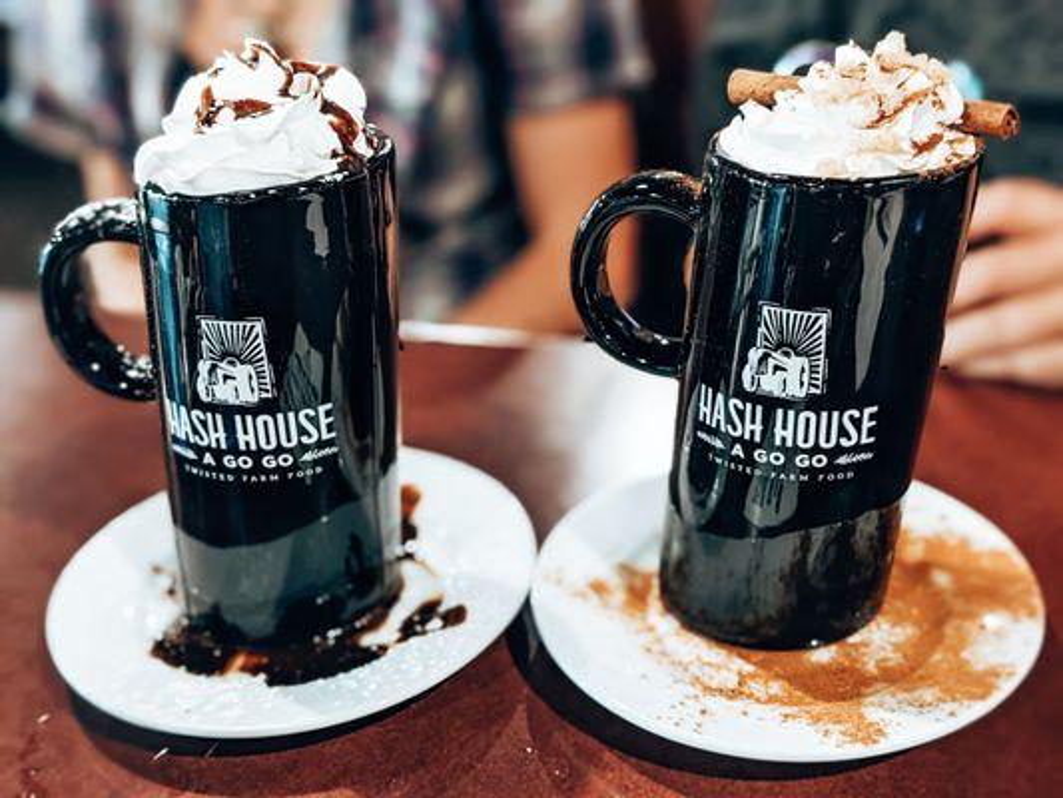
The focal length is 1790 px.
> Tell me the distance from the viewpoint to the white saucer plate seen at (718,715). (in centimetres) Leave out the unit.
55.9
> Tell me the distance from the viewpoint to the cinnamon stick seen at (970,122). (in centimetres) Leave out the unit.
54.5
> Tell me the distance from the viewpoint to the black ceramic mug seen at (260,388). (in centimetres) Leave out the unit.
54.5
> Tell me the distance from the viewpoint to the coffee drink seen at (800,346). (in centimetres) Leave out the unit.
53.9
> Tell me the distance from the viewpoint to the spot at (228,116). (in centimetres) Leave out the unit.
53.9
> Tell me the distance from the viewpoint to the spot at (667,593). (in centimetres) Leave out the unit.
61.6
